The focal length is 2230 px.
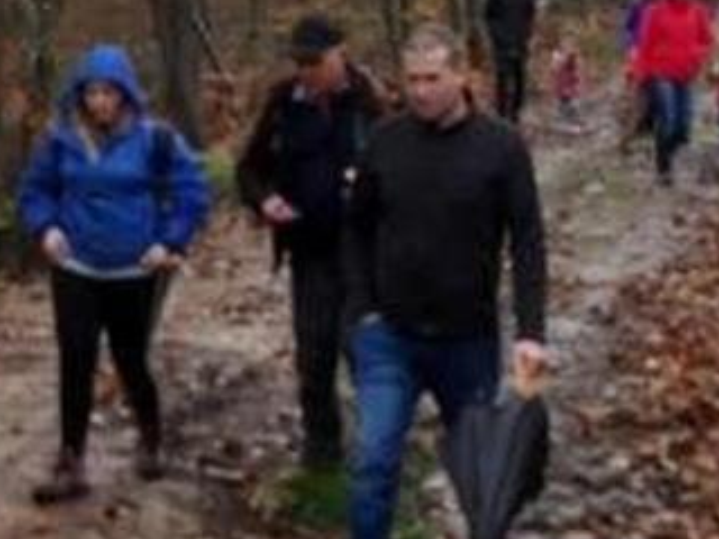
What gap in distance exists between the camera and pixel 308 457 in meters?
9.02

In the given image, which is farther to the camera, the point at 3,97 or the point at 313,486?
the point at 3,97

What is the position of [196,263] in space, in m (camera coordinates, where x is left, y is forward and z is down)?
(1.17, 16.00, -0.04)

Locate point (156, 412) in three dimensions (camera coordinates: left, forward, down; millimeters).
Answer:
(818, 8953, 572)

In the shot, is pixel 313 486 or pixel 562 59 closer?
pixel 313 486

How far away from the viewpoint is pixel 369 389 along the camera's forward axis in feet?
23.3

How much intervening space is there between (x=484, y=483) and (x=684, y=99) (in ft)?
42.5

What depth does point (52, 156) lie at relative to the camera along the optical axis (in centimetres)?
839

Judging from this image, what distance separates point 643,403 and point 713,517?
2208 mm

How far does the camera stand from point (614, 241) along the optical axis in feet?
55.0

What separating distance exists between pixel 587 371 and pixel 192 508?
3.65m

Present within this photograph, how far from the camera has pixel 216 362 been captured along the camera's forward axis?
1160cm

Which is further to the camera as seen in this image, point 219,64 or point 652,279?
point 219,64

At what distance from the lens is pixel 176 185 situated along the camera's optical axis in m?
8.40

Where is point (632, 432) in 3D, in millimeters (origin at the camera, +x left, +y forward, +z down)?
(-1259, 10489, 750)

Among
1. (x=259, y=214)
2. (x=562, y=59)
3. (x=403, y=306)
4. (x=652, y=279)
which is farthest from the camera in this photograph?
(x=562, y=59)

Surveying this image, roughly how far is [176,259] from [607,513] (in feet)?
6.69

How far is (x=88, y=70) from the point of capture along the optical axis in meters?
8.41

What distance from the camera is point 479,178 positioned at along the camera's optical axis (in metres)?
6.97

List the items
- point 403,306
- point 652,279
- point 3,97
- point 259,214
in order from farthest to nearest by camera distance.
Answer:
point 3,97 > point 652,279 > point 259,214 > point 403,306

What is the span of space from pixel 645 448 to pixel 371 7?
3284cm

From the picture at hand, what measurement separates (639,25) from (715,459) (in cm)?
1036

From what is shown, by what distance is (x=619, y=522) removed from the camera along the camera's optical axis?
29.1ft
